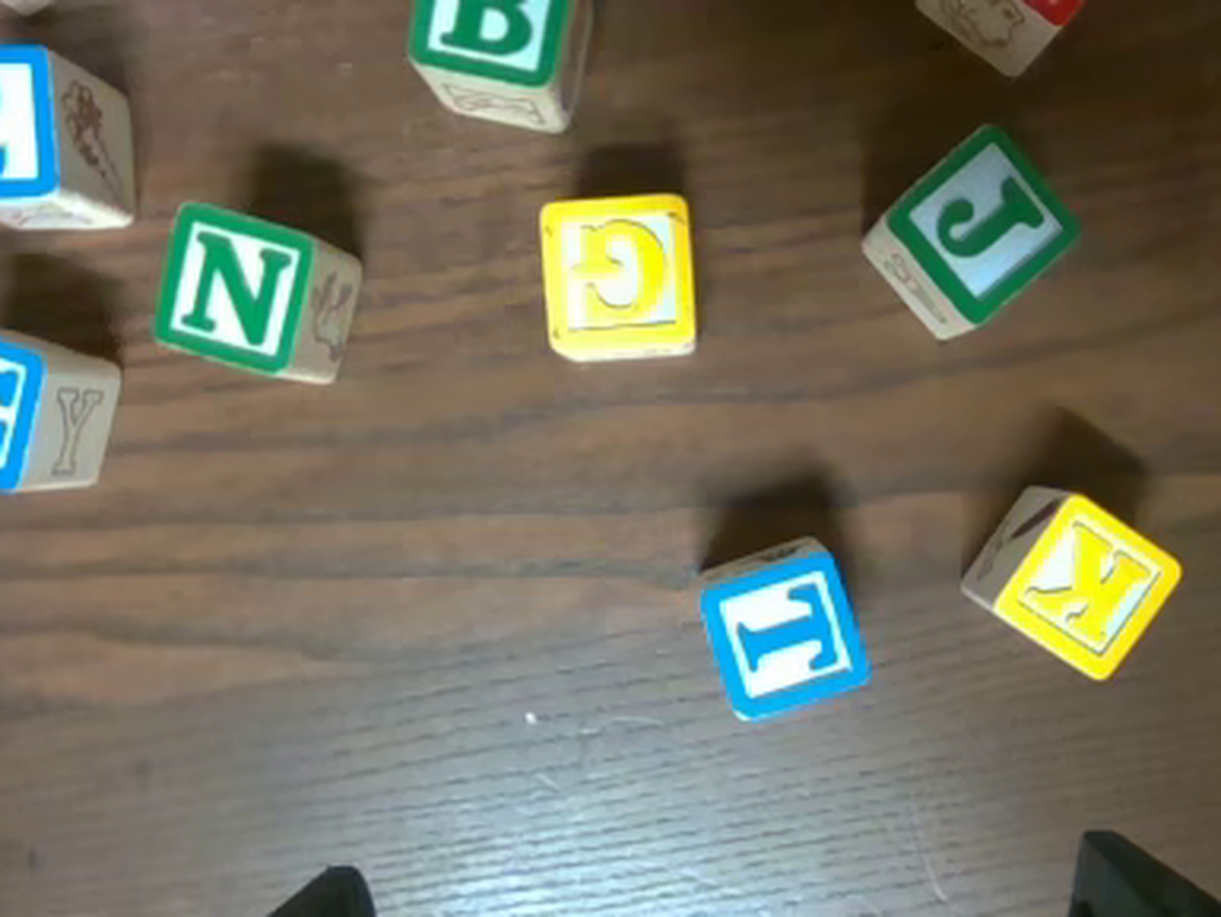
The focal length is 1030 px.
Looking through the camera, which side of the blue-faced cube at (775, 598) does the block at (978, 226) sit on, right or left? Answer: Right
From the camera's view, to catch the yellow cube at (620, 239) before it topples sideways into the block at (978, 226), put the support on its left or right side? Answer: Right
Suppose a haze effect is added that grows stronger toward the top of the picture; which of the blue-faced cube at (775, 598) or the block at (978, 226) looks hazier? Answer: The block
